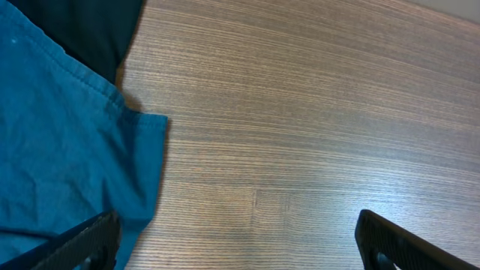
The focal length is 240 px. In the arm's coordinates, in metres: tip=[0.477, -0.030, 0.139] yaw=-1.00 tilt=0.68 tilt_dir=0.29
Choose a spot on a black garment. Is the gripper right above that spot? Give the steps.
Black garment: pixel (91, 25)
Spot straight below the gripper: (205, 197)
Offset right in the picture ≈ -0.117 m
Offset up in the picture ≈ 0.160 m
Picture right, in the arm's axes = (cos(yaw), sin(yaw)) = (cos(-1.00), sin(-1.00)) = (0.540, -0.841)
Picture up, in the arm's axes = (-sin(yaw), cos(yaw)) = (0.841, 0.540)
Move = offset right · picture right + offset up · picture up = -0.117 · (0.540, -0.841) + 0.160 · (0.841, 0.540) = (0.071, 0.185) m
Target = tip + move = (0.477, -0.030) + (0.071, 0.185) = (0.548, 0.155) m
Distance to move = √(0.071² + 0.185²) = 0.198 m
Lined up (within 0.02 m)? 0.198 ≥ 0.02, so no
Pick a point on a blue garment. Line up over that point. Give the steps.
Blue garment: pixel (82, 145)
Spot straight below the gripper: (205, 197)
Offset right in the picture ≈ -0.109 m
Offset up in the picture ≈ 0.044 m
Picture right, in the arm's axes = (cos(yaw), sin(yaw)) = (cos(-1.00), sin(-1.00)) = (0.540, -0.841)
Picture up, in the arm's axes = (-sin(yaw), cos(yaw)) = (0.841, 0.540)
Move = offset right · picture right + offset up · picture up = -0.109 · (0.540, -0.841) + 0.044 · (0.841, 0.540) = (-0.022, 0.115) m
Target = tip + move = (0.477, -0.030) + (-0.022, 0.115) = (0.455, 0.085) m
Distance to move = √((-0.022)² + 0.115²) = 0.117 m
Lined up already (within 0.02 m)? 0.117 ≥ 0.02, so no
